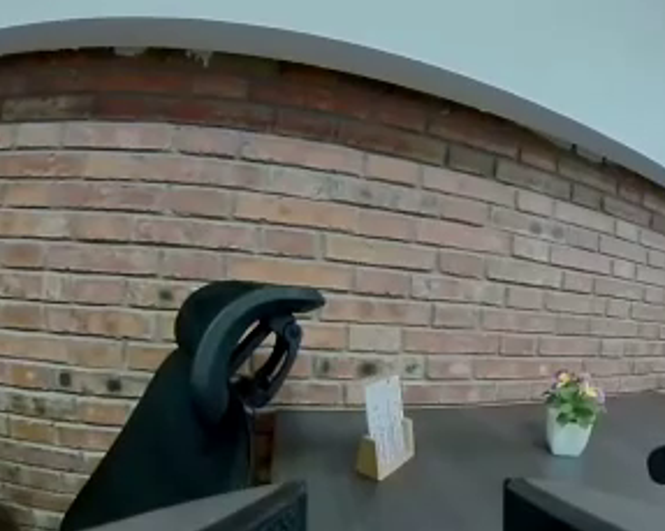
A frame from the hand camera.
Q: what depth is point (x=362, y=448) at
(in cm) No need to be exact.
A: 44
Q: what depth is point (x=473, y=96) at
(in cm) No need to be exact.
A: 63
Q: what is distance of point (x=543, y=344) to the camera
(in cm) No need to be exact.
A: 74
